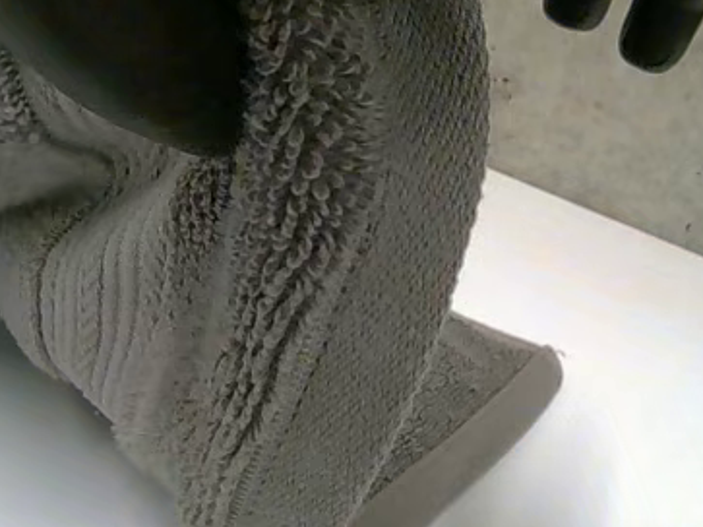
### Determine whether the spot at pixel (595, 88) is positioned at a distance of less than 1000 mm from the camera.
Yes

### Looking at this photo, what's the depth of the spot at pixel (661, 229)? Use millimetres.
638 mm

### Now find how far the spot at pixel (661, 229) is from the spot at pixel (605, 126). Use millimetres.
98 mm

